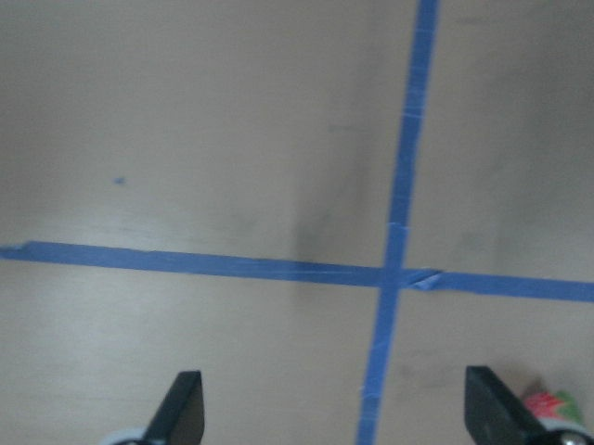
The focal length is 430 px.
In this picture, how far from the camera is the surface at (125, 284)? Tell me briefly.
The surface at (125, 284) has a depth from the camera of 8.1 inches.
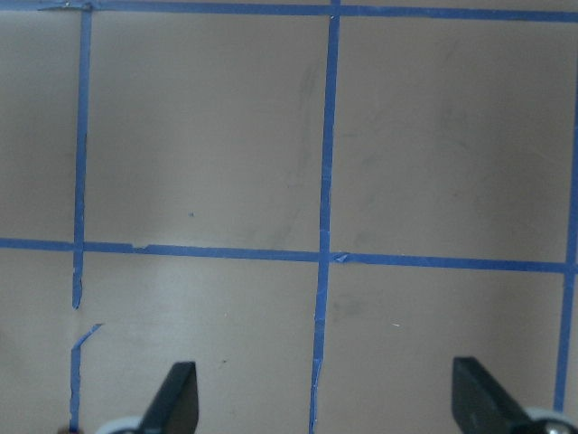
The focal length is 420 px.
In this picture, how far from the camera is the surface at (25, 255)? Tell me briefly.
The surface at (25, 255) has a depth from the camera of 16.5 inches.
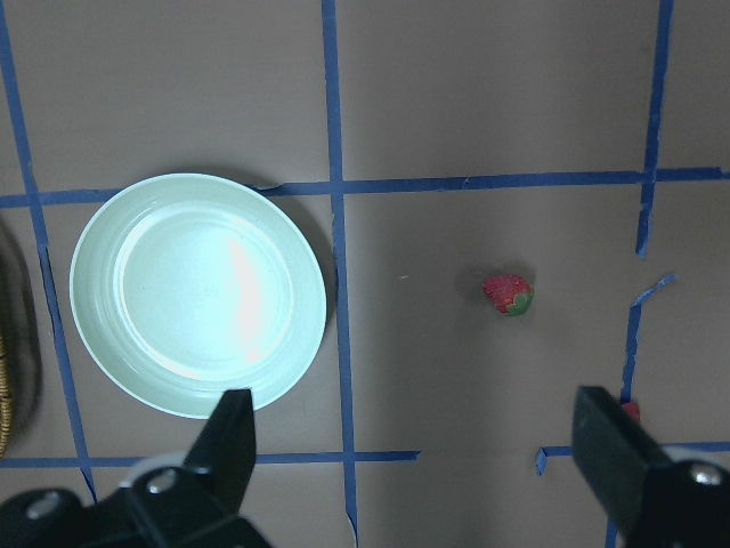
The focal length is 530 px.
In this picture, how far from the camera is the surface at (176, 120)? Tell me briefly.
The surface at (176, 120) has a depth from the camera of 15.6 inches.
